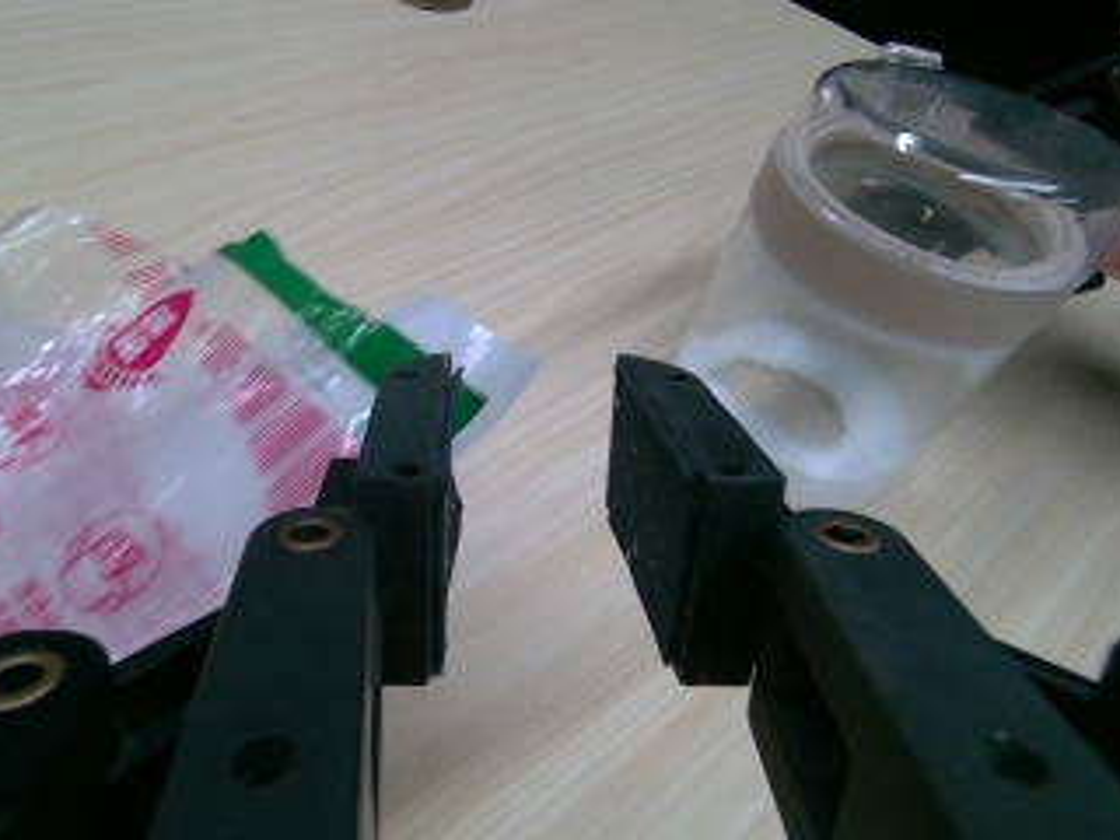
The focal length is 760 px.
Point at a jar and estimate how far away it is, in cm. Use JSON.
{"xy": [897, 299], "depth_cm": 17.6}
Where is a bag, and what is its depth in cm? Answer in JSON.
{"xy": [5, 474], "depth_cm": 15.3}
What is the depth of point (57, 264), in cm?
16.8
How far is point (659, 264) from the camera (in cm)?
30.9
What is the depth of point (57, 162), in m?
0.297
